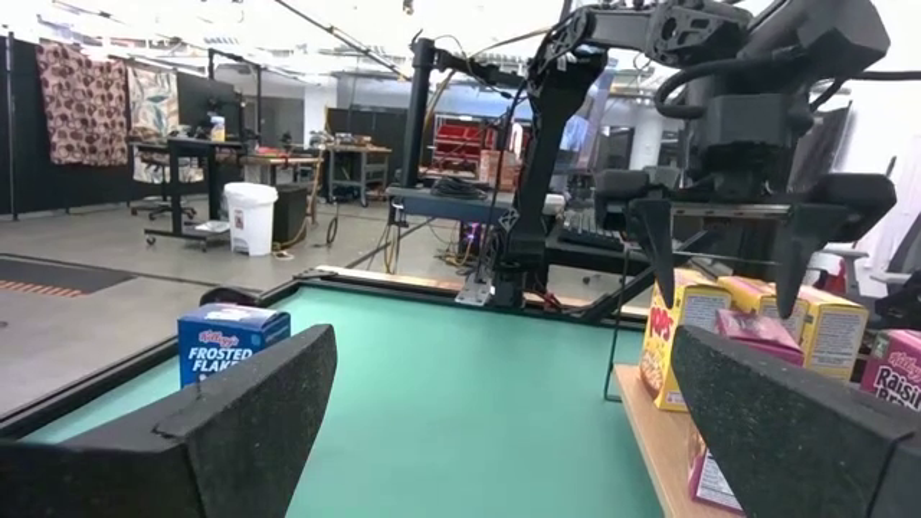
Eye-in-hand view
Operator: how do i move the hand so it points straight at the pink Raisin Bran box at (x=897, y=354), left/right and up/down
Roughly is fine.
Robot: Right by 30 centimetres; down by 12 centimetres
Operator: How far in front of the tool tip does the yellow box at (x=753, y=294) sit along the gripper's pointing direction, ignoring sideways offset? Roughly is fine.
Robot: 27 centimetres
Operator: From the fingertips, how far forward (along the gripper axis) is the blue box at (x=228, y=331)? Roughly is fine.
Robot: 22 centimetres
Operator: Would the pink Raisin Bran box at (x=897, y=354) remain out ahead of the end effector after it moves 10 centimetres forward?
Robot: Yep
